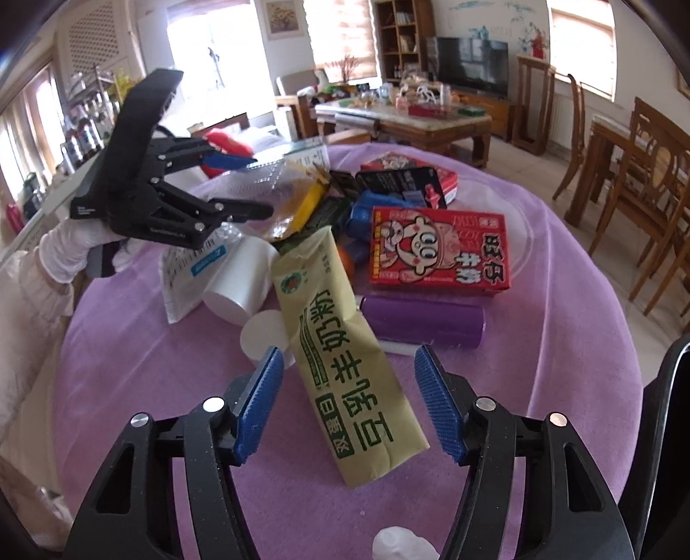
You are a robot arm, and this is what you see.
Between the point at (488, 434) and the purple roll at (423, 321), the nearer to the camera turns out to be the point at (488, 434).
The point at (445, 473) has a depth from the camera of 10.0 centimetres.
In camera coordinates, the point at (237, 281) has a depth of 14.7 centimetres.
Measured from the camera, the closer of the point at (411, 438) and the point at (353, 244) is the point at (411, 438).
From where the picture was taken, the point at (501, 415) is about 6.4 centimetres away.
